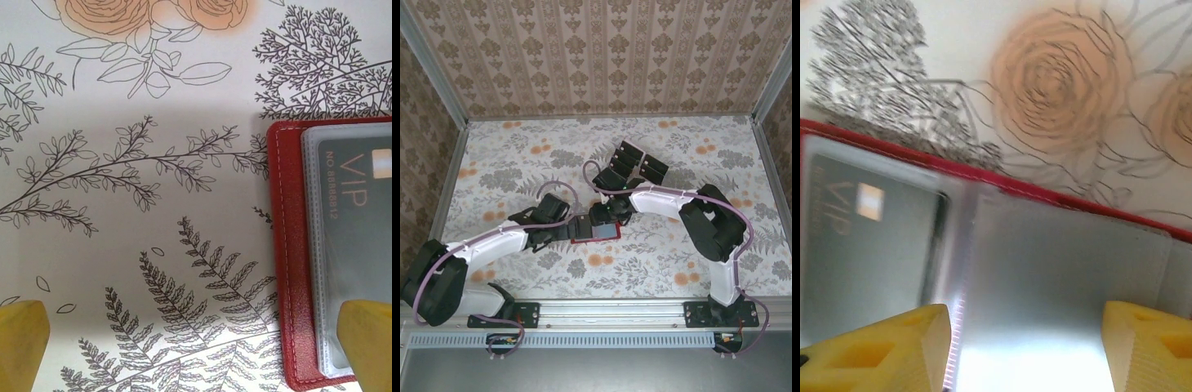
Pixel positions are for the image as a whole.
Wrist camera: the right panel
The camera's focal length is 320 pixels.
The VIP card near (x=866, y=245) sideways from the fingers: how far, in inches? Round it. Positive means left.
+2

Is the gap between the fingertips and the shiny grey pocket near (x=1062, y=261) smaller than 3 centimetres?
yes

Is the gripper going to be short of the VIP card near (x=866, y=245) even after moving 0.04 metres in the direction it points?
no

